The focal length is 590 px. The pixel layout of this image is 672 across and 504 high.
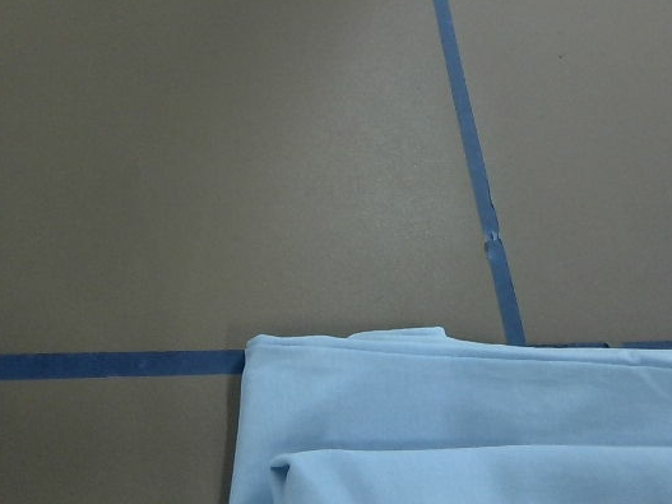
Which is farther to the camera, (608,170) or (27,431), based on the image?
(608,170)

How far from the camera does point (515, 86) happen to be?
0.35 metres

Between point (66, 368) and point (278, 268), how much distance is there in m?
0.09

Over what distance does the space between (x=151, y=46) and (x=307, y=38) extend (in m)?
0.08

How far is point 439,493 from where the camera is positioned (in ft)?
0.75

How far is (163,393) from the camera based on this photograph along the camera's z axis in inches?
9.14

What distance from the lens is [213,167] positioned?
0.918 feet

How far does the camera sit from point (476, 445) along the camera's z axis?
246 mm

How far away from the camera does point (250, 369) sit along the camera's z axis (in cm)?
23.6

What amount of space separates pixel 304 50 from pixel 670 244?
224 mm

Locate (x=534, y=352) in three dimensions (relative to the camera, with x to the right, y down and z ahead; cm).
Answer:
(9.0, 4.6, 27.0)

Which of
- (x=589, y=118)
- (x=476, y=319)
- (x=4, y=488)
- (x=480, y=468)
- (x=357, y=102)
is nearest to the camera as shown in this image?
(x=4, y=488)

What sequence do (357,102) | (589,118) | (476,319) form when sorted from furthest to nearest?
(589,118), (357,102), (476,319)

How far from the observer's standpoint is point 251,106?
299 millimetres

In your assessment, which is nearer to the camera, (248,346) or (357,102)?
(248,346)

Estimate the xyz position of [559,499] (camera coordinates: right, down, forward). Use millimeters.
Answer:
(89, 98, 236)

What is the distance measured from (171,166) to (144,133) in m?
0.02

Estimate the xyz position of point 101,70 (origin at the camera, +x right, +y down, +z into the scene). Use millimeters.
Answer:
(-115, -89, 290)

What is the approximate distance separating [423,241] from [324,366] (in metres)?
0.08

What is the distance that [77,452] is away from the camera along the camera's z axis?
21.7 centimetres

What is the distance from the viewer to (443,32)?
0.35 m

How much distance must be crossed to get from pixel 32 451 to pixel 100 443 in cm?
2.3
